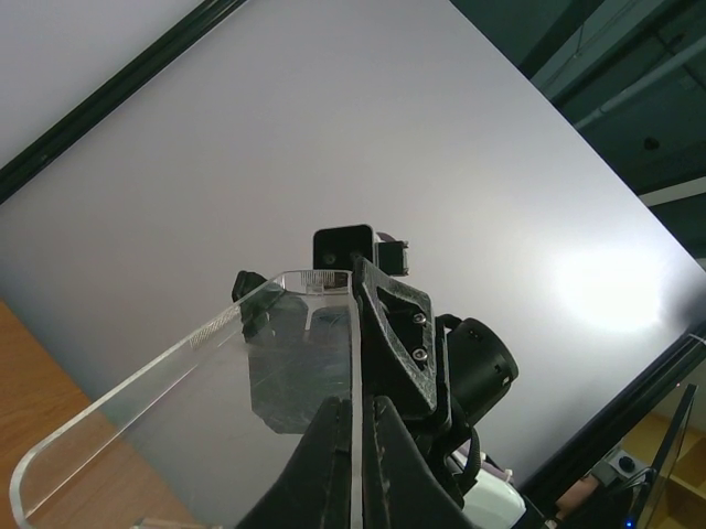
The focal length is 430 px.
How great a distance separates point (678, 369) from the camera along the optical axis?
2.339 ft

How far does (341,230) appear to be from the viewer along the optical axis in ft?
0.930

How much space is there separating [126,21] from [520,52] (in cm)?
262.7

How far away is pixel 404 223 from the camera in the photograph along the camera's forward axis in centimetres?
76.7

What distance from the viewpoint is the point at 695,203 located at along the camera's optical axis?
238.2 cm

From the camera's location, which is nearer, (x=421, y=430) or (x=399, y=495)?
(x=399, y=495)

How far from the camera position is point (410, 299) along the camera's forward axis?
21.1 cm

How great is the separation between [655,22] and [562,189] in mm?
2031

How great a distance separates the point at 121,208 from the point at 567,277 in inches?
31.49

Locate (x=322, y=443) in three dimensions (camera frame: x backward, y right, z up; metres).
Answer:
(-0.070, -0.004, -0.029)

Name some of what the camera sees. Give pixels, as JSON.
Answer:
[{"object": "clear cover", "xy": [222, 375]}]

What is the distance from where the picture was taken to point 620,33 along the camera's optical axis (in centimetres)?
222.4

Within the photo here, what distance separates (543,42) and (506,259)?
2.355 meters

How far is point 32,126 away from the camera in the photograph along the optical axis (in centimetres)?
70.4

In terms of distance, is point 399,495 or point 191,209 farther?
point 191,209

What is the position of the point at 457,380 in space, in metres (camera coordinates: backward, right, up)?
(-0.294, 0.073, -0.078)

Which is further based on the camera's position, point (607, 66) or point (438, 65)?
point (607, 66)

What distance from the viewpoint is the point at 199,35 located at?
2.537 ft
